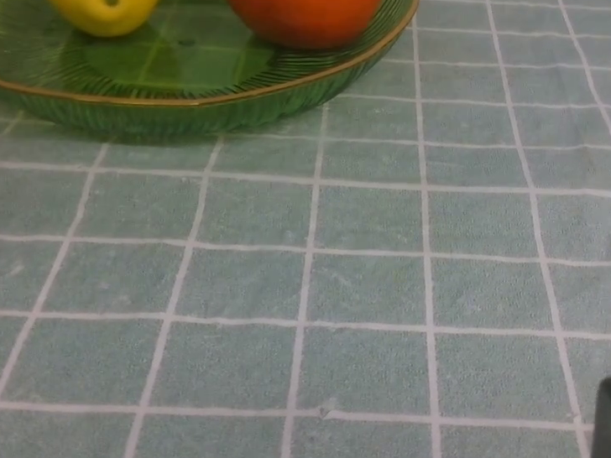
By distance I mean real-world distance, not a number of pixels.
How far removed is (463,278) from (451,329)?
0.091 ft

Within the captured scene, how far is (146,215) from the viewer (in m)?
0.327

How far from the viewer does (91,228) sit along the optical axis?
322 mm

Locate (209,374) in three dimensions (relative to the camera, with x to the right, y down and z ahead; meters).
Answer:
(-0.033, 0.050, 0.264)

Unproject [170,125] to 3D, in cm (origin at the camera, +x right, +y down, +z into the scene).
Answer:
(-5.8, -4.5, 34.0)

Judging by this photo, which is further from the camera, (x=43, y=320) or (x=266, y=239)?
(x=266, y=239)

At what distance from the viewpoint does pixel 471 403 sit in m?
0.252

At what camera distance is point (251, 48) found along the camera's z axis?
435 mm

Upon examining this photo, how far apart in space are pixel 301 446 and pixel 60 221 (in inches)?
5.85

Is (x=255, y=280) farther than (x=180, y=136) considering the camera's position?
No

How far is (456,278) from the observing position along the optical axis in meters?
0.297

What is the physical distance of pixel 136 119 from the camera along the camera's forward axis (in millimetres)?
337

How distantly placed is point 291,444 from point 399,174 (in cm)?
14.7

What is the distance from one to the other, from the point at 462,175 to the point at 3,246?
19.5 centimetres

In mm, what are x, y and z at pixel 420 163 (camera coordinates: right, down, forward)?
(53, -31, 353)

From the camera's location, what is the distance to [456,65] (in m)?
0.422

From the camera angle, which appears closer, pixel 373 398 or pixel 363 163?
pixel 373 398

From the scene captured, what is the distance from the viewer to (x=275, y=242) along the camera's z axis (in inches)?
12.36

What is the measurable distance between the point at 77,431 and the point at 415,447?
0.353ft

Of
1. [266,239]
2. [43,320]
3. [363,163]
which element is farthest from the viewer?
[363,163]

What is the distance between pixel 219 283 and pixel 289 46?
174 mm

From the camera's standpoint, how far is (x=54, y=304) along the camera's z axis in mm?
291

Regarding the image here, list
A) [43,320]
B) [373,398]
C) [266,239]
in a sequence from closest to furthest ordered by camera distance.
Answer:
[373,398] < [43,320] < [266,239]
